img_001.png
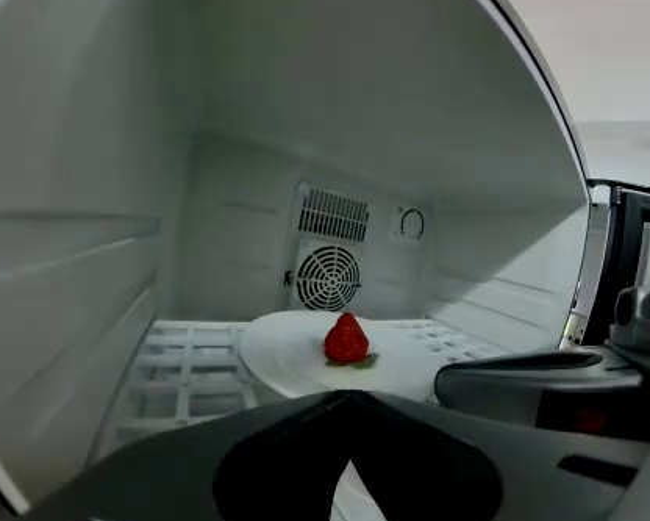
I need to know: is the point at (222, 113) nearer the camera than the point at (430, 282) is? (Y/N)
Y.
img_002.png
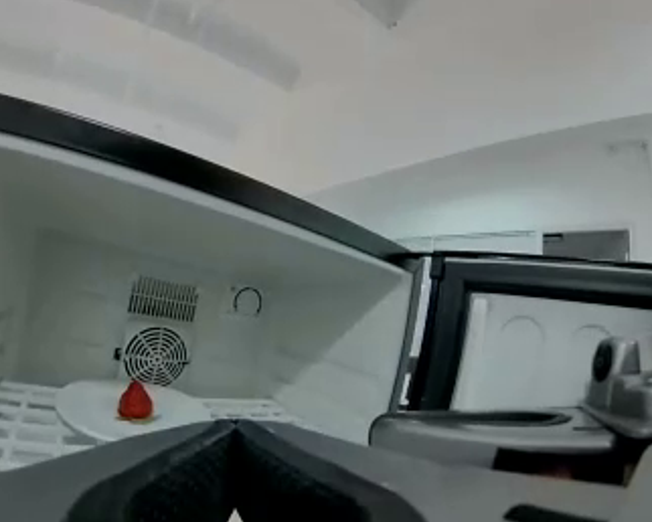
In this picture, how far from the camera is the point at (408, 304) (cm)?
I'd say 31.7 centimeters.
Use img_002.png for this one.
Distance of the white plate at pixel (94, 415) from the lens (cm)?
Somewhere near 20.0 centimeters.
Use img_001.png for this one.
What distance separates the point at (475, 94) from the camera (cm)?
Its depth is about 10.0 centimeters.
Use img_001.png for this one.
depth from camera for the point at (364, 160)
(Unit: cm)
The camera is 23.1 centimeters from the point at (364, 160).
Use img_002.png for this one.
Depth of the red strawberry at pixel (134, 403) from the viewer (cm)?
22.4 centimeters, roughly.
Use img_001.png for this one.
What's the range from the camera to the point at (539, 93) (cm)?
Depth: 7.8 centimeters.
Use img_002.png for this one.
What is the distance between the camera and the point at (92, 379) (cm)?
Roughly 26.6 centimeters from the viewpoint.
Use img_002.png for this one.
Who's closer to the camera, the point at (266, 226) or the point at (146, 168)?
It's the point at (146, 168).
